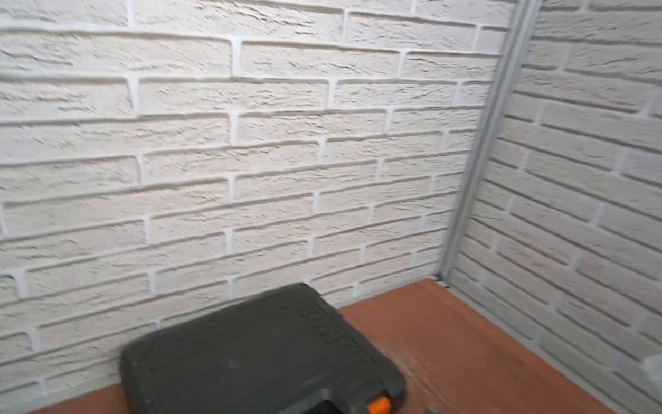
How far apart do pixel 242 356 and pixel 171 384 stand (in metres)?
0.109

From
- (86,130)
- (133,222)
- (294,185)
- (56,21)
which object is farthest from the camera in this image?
(294,185)

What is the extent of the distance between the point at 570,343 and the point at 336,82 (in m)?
0.677

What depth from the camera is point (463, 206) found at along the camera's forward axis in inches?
36.31

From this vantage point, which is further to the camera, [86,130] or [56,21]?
[86,130]

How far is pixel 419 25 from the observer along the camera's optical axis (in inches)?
25.91

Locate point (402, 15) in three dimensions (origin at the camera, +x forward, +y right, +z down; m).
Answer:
(0.628, 0.111, -0.296)

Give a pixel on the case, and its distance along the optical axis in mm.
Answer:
[258, 377], 498 mm

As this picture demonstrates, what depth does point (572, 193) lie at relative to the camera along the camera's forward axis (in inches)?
30.07

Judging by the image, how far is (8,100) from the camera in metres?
0.349

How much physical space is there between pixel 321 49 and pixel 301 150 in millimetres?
151

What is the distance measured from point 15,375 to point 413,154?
78.8 cm

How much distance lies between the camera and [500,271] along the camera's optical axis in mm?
892

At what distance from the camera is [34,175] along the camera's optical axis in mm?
389

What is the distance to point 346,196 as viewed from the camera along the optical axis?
28.30 inches

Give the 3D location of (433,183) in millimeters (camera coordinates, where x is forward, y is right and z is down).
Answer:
(853, 221, -47)

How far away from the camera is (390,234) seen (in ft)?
2.762

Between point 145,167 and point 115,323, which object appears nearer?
point 145,167
